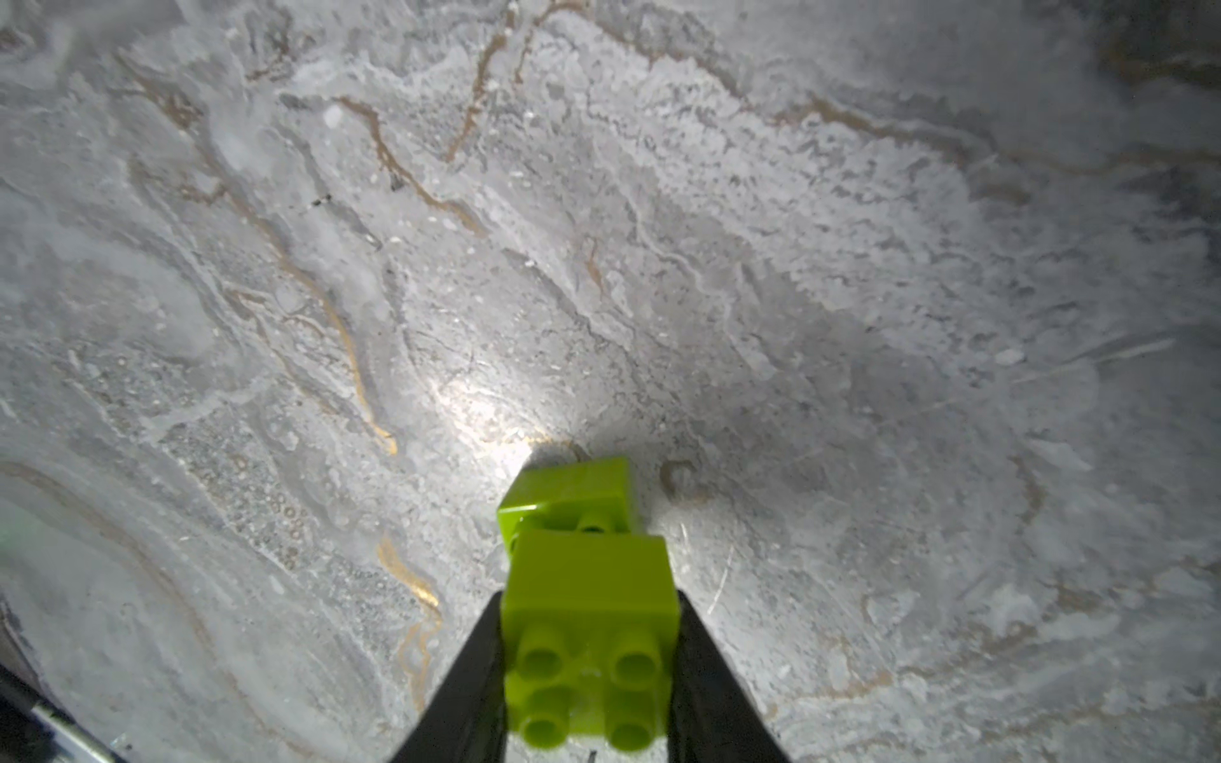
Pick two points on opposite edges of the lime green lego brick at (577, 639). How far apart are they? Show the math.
Real size ≈ 3.2 cm
Edges: (502, 636), (675, 644)
Size in pixels = √((675 - 502)² + (644 - 636)²) = 173 px
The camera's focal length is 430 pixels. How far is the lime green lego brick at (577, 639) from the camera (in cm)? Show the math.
Distance = focal length · real size / size in pixels = 430 · 3.2 / 173 = 8.0 cm
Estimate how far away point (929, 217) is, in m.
0.090
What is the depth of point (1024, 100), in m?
0.084
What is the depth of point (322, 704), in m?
0.150
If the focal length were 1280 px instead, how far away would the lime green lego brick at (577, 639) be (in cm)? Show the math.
Distance = focal length · real size / size in pixels = 1280 · 3.2 / 173 = 23.7 cm
